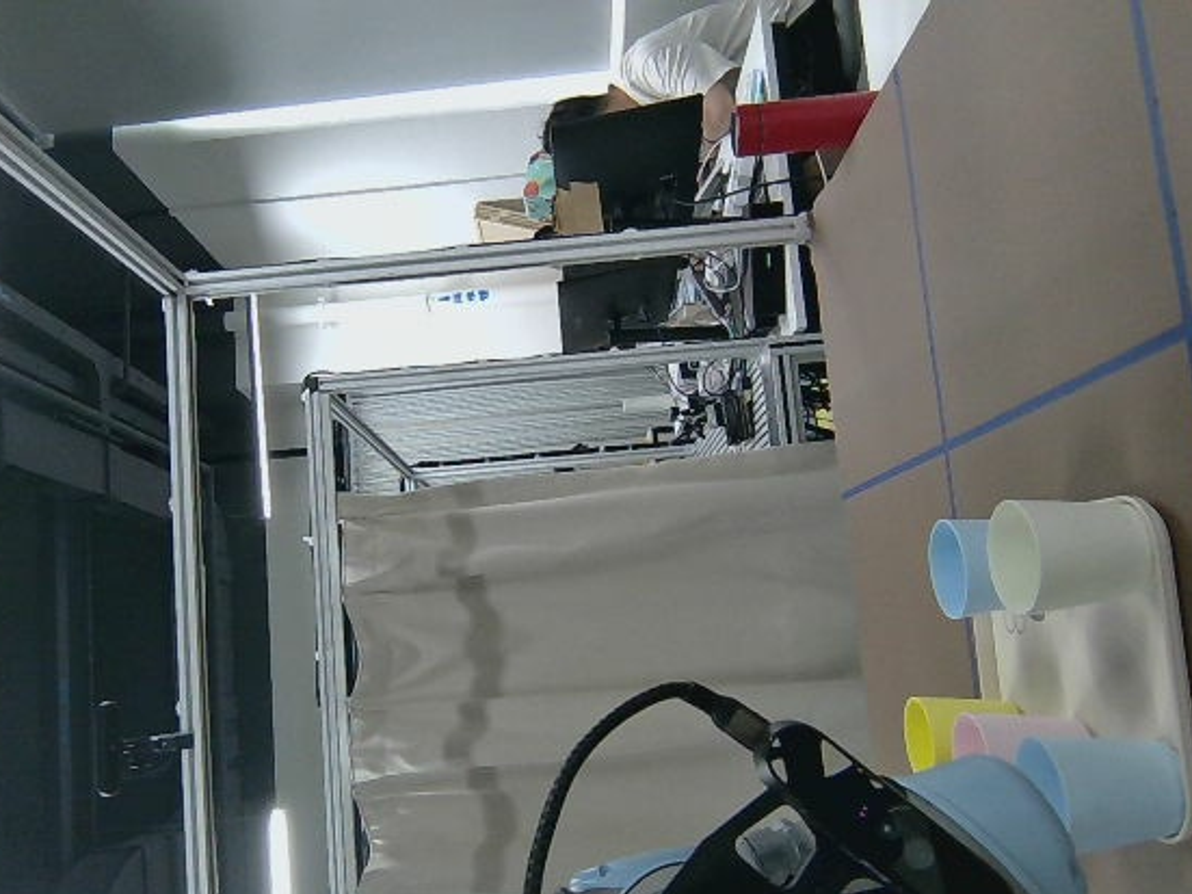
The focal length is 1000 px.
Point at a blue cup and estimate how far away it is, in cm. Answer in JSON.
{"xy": [961, 579], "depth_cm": 75.1}
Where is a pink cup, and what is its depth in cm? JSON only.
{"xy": [981, 734], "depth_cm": 72.6}
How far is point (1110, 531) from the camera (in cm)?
64.9
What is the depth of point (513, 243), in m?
1.43
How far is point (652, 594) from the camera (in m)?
1.97
